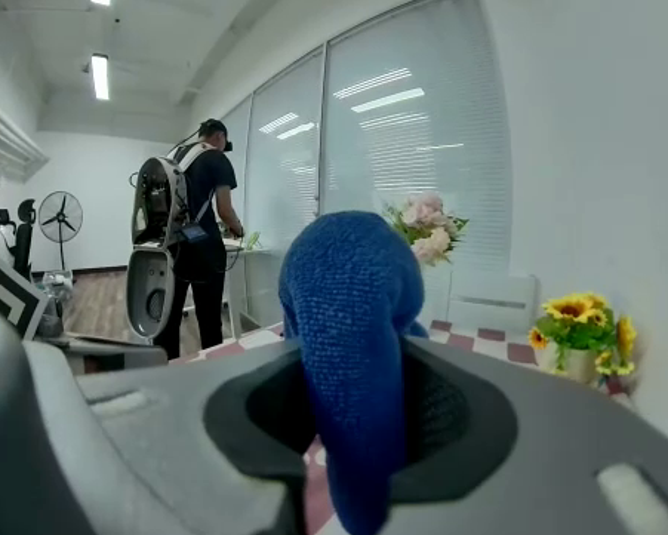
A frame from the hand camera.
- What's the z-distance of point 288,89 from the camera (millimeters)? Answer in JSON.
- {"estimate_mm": 1474}
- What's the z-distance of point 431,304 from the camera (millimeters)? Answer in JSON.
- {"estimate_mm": 920}
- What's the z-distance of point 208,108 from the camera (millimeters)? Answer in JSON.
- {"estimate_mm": 2657}
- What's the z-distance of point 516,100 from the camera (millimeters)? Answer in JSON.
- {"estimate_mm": 542}
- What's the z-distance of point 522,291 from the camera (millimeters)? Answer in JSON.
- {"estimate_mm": 682}
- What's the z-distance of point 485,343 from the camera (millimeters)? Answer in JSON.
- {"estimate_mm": 463}
